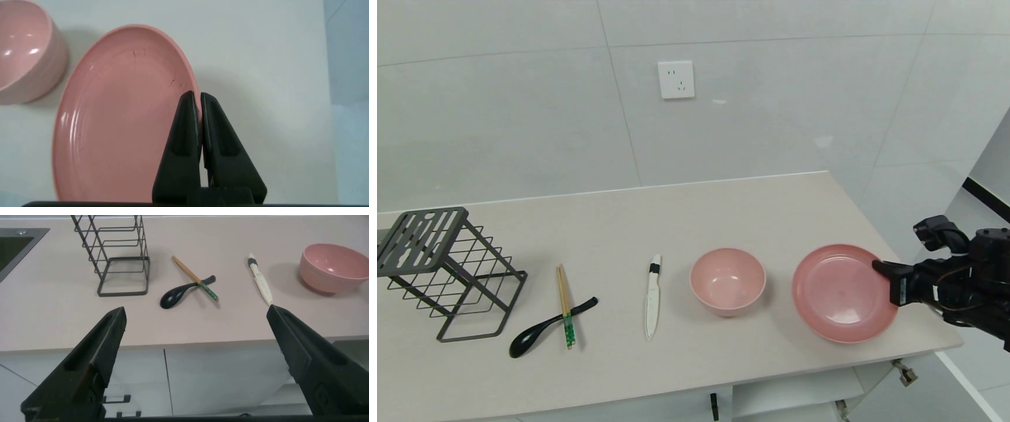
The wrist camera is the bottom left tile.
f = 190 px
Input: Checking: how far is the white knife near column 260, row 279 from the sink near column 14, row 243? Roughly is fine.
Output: Around 31 inches.
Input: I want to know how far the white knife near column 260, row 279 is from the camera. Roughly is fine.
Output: It's 19 inches away.
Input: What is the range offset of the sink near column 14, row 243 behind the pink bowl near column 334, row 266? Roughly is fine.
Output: About 5 inches.
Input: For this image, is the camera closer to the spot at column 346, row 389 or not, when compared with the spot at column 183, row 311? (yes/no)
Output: Yes.
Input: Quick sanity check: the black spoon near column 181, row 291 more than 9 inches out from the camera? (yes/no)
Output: Yes.
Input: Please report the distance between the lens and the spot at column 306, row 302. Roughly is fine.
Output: It's 18 inches away.
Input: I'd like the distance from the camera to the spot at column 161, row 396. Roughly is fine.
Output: Roughly 27 inches from the viewpoint.
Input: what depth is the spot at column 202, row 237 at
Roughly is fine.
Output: 26 inches from the camera.
